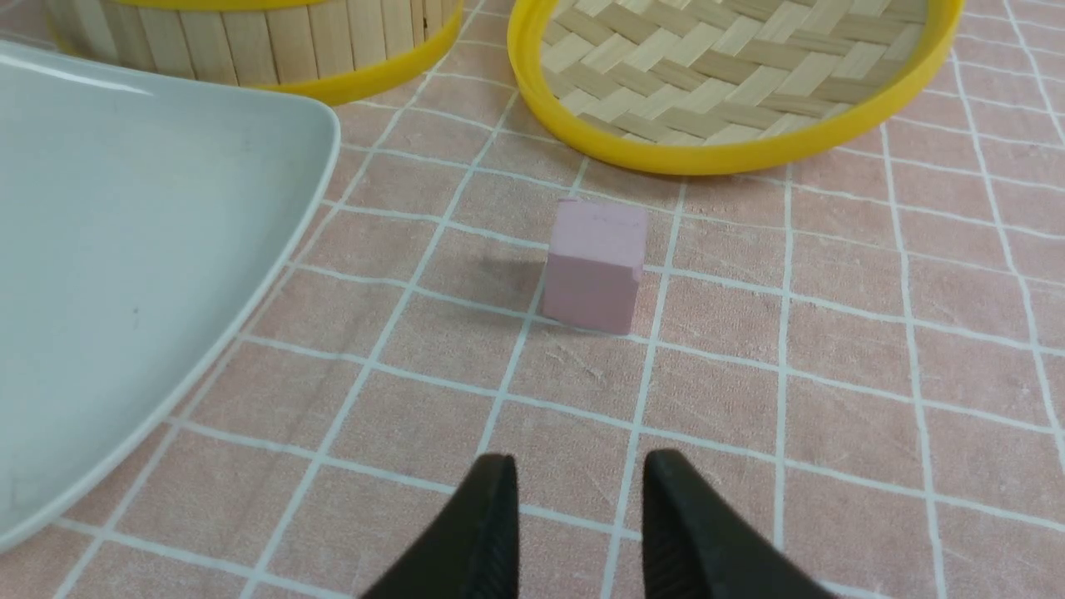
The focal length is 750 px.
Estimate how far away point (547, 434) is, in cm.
25.1
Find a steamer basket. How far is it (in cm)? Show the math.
Position in the image: (330, 51)
Edge pixels: (65, 52), (446, 52)
Span in pixels = 446 - 65 = 381 px
Actual span ~ 19.0 cm
Distance = focal length * actual span / span in pixels = 750 * 19.0 / 381 = 37.4 cm
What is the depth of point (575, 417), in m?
0.256
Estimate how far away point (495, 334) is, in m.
0.281
